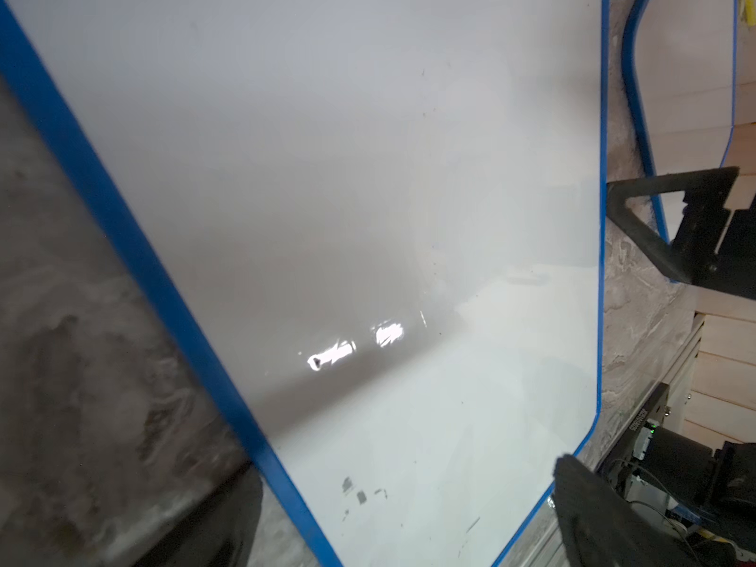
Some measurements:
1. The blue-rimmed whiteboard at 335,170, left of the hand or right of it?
Left
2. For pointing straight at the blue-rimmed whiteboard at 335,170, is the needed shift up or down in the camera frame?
Up
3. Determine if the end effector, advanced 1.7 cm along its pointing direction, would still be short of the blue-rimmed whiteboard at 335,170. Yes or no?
Yes
